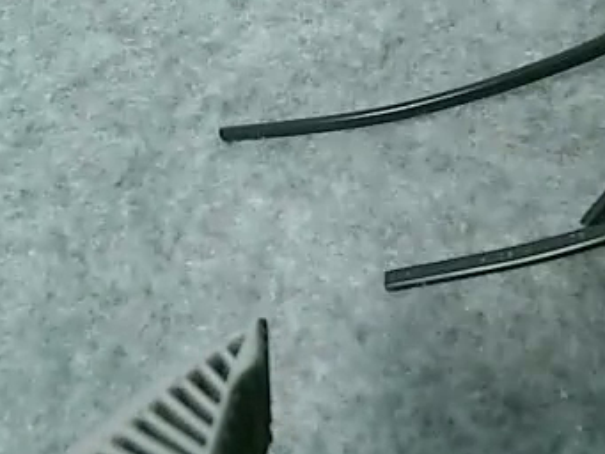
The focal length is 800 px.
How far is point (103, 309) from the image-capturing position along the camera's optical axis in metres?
0.179

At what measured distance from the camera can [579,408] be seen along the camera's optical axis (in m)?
0.144

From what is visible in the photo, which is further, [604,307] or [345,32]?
[345,32]

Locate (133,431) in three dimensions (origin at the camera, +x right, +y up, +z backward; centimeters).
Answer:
(-2.1, -2.5, -10.1)

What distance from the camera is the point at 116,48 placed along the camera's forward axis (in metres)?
0.212

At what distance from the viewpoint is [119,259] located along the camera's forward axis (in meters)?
0.183

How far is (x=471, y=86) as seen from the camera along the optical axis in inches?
6.87

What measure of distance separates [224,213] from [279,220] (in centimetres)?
1.3

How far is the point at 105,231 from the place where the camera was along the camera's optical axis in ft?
0.615

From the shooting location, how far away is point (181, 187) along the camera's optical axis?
0.614ft

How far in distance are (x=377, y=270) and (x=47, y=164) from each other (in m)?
0.089

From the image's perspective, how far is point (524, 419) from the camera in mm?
146

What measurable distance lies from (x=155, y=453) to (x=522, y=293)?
0.085 m

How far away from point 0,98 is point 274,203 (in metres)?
0.086

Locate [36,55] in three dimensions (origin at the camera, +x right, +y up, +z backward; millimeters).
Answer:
(-71, 46, -219)

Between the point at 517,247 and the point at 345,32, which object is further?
the point at 345,32

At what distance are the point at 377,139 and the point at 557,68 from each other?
0.043 meters

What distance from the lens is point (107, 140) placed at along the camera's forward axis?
199 mm

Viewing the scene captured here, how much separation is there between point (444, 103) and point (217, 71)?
59 mm

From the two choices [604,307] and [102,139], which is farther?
[102,139]

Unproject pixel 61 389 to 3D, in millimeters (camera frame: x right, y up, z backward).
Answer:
(-51, -34, -173)
